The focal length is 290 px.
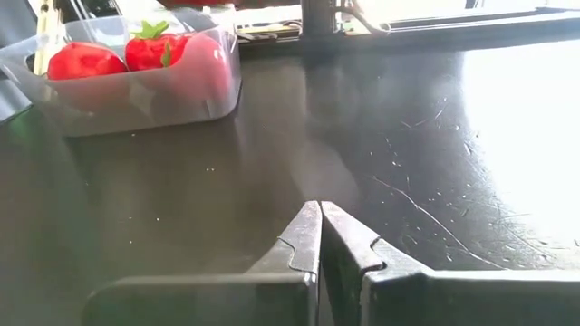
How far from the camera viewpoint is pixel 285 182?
0.679ft

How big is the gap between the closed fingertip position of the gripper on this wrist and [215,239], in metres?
0.089

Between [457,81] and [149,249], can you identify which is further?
[457,81]

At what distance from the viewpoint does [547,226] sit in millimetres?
156

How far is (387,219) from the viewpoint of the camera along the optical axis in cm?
17.1

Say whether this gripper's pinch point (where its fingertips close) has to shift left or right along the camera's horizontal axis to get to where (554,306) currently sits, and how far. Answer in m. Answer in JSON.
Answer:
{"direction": "right", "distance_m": 0.021}

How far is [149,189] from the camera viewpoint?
0.706 feet

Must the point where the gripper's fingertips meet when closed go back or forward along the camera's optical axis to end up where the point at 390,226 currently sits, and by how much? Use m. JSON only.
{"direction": "forward", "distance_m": 0.058}

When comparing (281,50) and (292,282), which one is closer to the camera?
(292,282)

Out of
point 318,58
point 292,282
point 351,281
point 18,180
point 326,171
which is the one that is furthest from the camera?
point 318,58

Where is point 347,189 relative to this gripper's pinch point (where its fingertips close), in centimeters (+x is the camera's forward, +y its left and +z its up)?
(8.6, -2.3, 0.2)

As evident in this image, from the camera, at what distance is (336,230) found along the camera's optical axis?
0.080 meters

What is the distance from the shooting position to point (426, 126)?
24.6 centimetres

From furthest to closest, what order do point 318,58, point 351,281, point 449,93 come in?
point 318,58, point 449,93, point 351,281

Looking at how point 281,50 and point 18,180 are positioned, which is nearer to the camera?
point 18,180

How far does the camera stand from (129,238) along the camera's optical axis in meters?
0.179

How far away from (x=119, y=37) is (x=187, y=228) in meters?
0.308

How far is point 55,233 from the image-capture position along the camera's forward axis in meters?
0.189

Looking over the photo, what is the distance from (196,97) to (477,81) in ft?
0.922

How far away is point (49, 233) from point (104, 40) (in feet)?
0.866

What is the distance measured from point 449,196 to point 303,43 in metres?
0.322

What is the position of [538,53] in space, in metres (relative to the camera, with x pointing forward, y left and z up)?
(0.346, -0.288, 0.132)

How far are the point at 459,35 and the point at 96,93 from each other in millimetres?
449

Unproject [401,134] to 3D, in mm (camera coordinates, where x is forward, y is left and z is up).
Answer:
(239, -85, 25)

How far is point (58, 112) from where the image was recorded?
265mm

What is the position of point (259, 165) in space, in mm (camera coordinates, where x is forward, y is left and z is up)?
(225, 28, 0)

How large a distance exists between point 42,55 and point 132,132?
12.7 centimetres
